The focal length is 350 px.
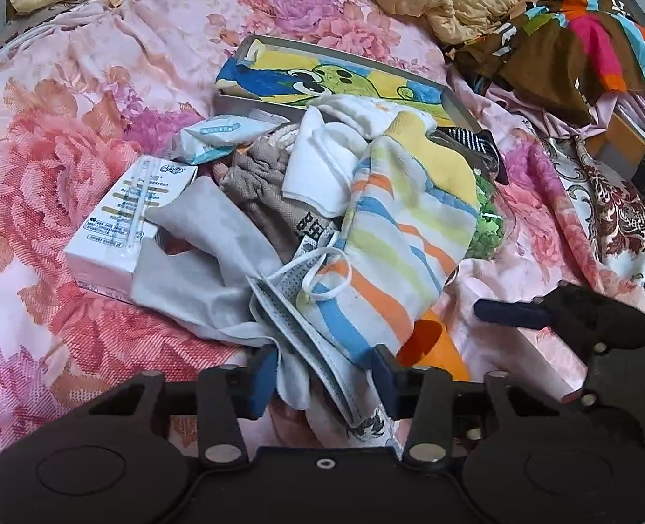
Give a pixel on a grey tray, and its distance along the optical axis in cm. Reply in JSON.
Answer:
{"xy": [457, 104], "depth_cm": 51.2}

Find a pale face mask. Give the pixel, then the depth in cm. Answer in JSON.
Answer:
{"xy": [304, 321], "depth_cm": 15.1}

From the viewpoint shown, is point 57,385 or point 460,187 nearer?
point 57,385

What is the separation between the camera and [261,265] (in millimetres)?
183

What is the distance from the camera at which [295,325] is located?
0.155 m

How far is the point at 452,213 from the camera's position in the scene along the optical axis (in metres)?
0.244

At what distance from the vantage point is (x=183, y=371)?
0.510ft

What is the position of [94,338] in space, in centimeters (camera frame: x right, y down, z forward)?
(-11.8, 3.9, 15.0)

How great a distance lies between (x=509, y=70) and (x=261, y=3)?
0.466 metres

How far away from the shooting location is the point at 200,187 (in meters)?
0.200

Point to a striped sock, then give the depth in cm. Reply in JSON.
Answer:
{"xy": [397, 246], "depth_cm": 18.8}

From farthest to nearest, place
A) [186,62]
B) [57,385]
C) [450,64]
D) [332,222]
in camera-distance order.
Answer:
[450,64], [186,62], [332,222], [57,385]

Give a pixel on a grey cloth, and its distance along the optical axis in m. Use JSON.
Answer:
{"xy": [201, 255], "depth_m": 0.185}

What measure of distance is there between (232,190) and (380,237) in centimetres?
9.9

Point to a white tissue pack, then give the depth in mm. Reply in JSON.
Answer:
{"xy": [126, 218], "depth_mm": 197}

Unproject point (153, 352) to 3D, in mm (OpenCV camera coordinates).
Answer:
(-85, 45, 156)

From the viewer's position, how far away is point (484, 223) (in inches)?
11.89

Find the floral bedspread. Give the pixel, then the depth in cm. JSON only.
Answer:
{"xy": [43, 171], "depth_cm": 16.7}

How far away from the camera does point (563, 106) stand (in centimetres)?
46.4

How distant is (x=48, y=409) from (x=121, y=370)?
46 millimetres

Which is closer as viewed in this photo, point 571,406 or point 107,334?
point 571,406

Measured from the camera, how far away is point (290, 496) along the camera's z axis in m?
0.049

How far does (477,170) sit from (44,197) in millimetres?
390
